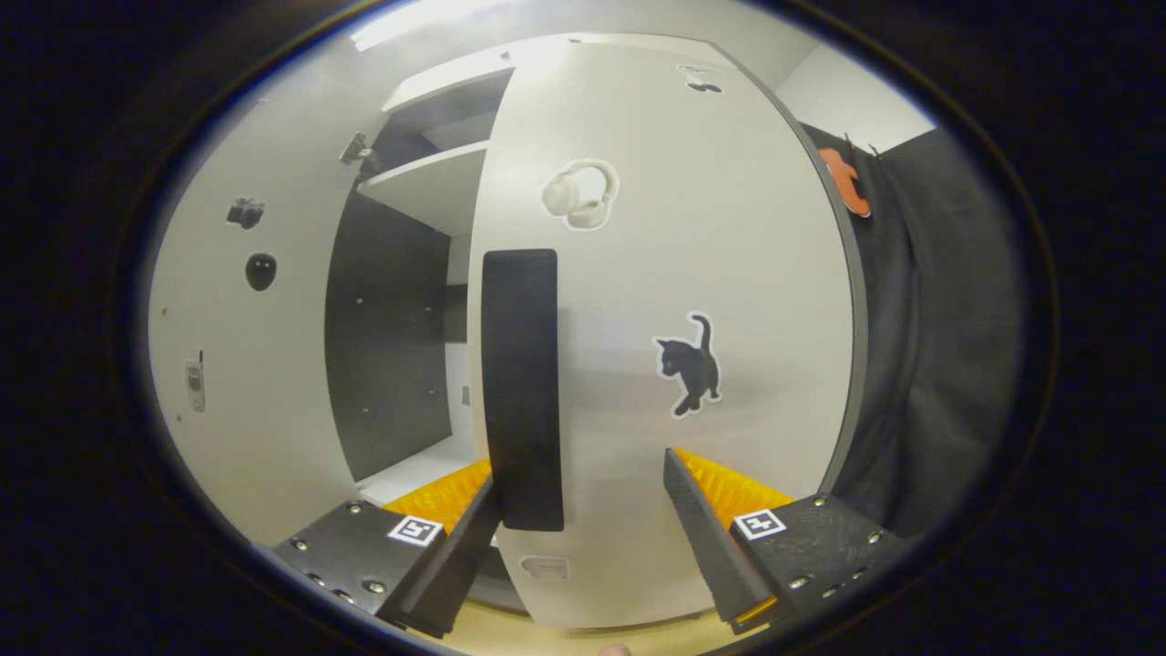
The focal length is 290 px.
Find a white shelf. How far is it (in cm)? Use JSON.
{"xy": [428, 188], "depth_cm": 28.9}
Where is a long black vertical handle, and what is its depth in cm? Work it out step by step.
Location: (520, 383)
Endpoints: (483, 391), (559, 390)
Apparent size = sqrt((559 - 483)^2 + (391 - 390)^2) = 76 px
Physical size: about 3.1 cm
Distance from the camera = focal length * physical size / apparent size = 290 * 3.1 / 76 = 11.8 cm
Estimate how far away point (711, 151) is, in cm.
14.6
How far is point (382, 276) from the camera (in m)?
0.314
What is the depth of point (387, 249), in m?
0.318
